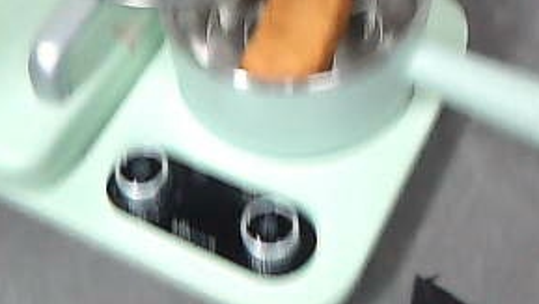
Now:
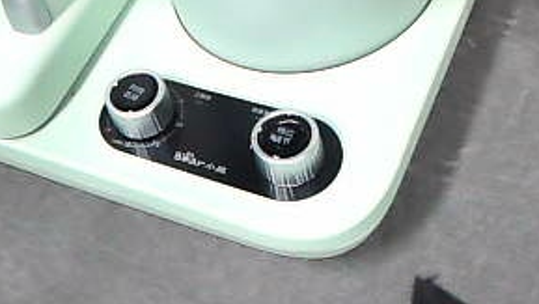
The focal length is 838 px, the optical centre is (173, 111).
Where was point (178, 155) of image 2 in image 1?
[174, 223]
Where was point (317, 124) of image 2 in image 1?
[298, 217]
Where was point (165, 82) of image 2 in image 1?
[167, 161]
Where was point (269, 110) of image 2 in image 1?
[257, 198]
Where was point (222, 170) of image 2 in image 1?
[212, 241]
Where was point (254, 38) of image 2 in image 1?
[250, 129]
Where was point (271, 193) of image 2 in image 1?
[253, 266]
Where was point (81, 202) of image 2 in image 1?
[80, 244]
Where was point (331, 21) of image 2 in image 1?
[318, 126]
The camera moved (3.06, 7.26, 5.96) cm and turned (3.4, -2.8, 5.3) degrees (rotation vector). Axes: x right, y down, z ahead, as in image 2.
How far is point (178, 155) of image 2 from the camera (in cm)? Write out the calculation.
In image 1: (174, 223)
Lens distortion: small
Corrected for the turn = (174, 223) rotated by (-3.4, 2.8, -5.3) degrees = (228, 272)
Shift in y = 272 − 155 = 117 px
Pixels from centre = 272 − 111 = 161 px
Depth = (focal length × move down − pixels from centre × move ahead) ÷ shift = (838 × 7.26 − 161 × 5.96) ÷ 117 = (6083.88 − 959.56) ÷ 117 = 5124.32 ÷ 117 = 43.8 cm
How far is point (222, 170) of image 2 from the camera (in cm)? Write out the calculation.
In image 1: (212, 241)
Lens distortion: small
Corrected for the turn = (212, 241) rotated by (-3.4, 2.8, -5.3) degrees = (268, 287)
Shift in y = 287 − 170 = 117 px
Pixels from centre = 287 − 111 = 176 px
Depth = (focal length × move down − pixels from centre × move ahead) ÷ shift = (838 × 7.26 − 176 × 5.96) ÷ 117 = (6083.88 − 1048.96) ÷ 117 = 5034.92 ÷ 117 = 43.0 cm
